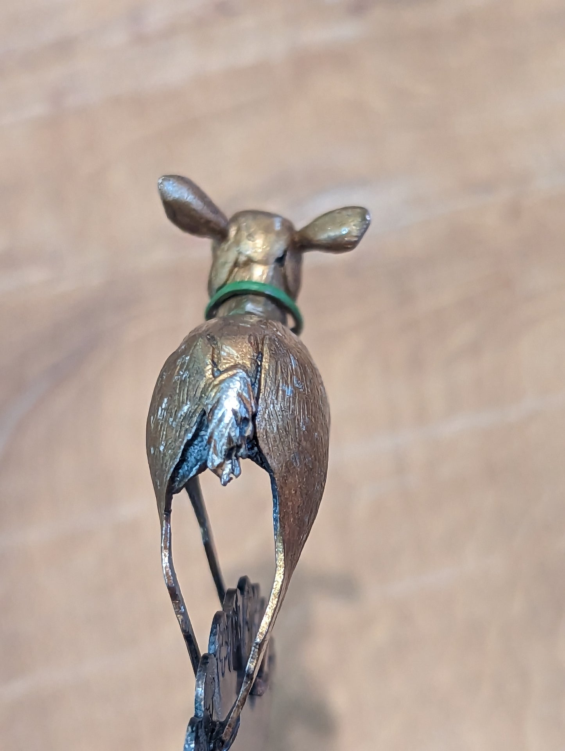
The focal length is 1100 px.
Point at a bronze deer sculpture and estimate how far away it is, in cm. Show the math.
Position in the image: (246, 388)
Opposite edges: (223, 739), (255, 212)
Size in pixels = sqrt((255 - 223)**2 + (739 - 212)**2) = 528 px
Real size ~ 5.5 cm
Distance from the camera = focal length * real size / size in pixels = 1100 * 5.5 / 528 = 11.5 cm
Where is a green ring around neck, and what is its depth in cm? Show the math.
Position in the image: (256, 290)
Opposite edges: (215, 292), (298, 307)
Size in pixels = sqrt((298 - 215)**2 + (307 - 292)**2) = 84 px
Real size ~ 1.0 cm
Distance from the camera = focal length * real size / size in pixels = 1100 * 1.0 / 84 = 13.1 cm
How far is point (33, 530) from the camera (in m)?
0.175
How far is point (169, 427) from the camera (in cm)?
11.3
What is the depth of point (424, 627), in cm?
16.7
